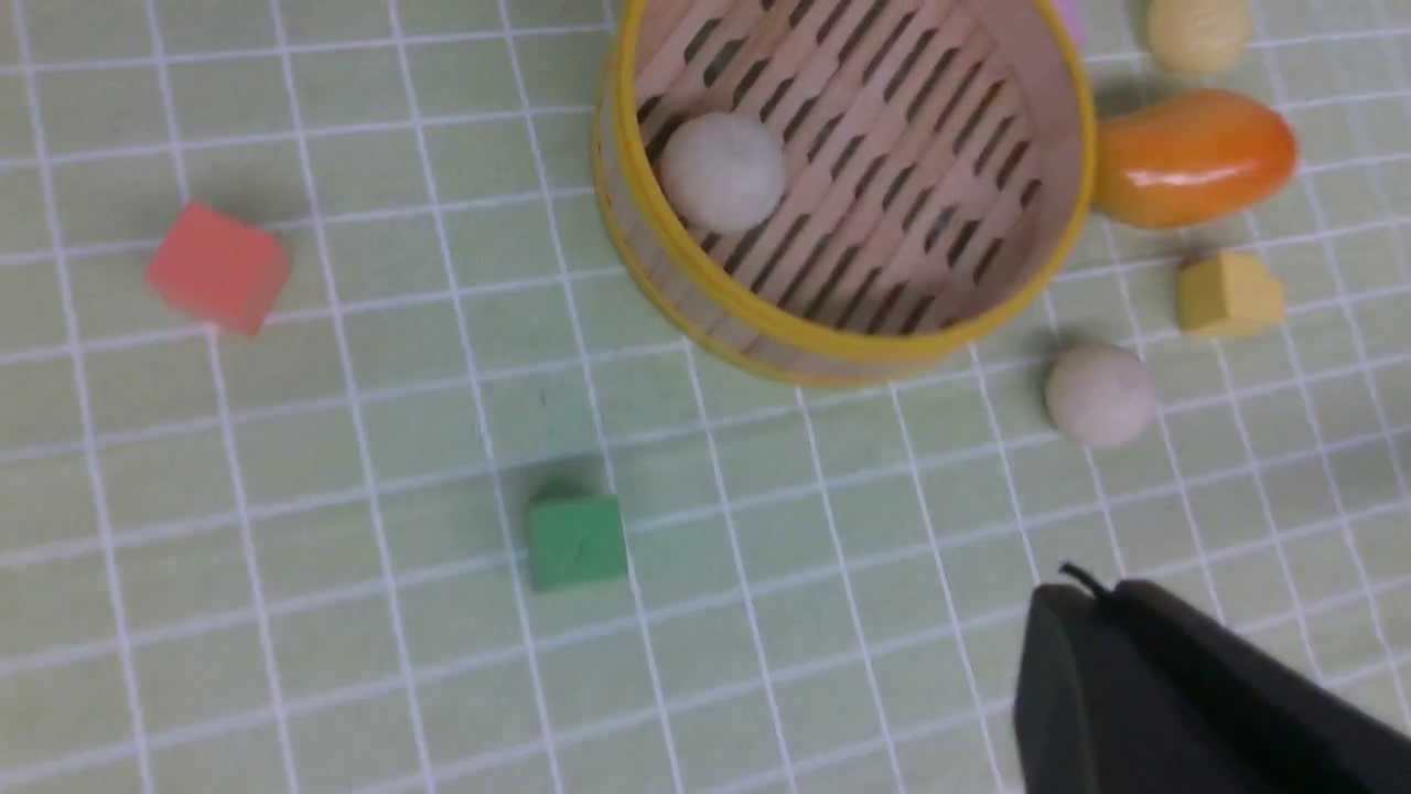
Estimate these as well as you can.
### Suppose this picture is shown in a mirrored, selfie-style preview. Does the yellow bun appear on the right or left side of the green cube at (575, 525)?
left

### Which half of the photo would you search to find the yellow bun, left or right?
right

